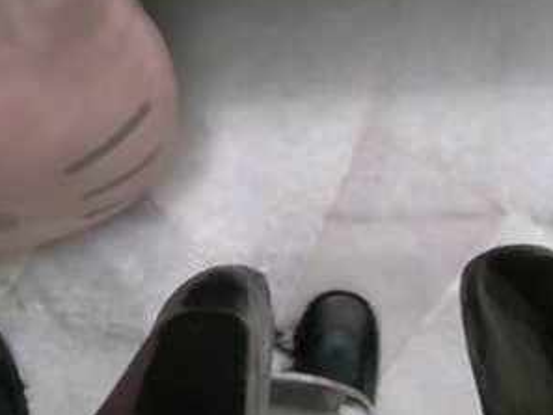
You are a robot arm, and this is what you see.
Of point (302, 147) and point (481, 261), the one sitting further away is point (302, 147).
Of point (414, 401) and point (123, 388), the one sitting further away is point (414, 401).
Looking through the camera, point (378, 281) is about 62 centimeters away.
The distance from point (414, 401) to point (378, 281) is 10 centimeters.
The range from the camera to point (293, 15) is 63 centimeters.
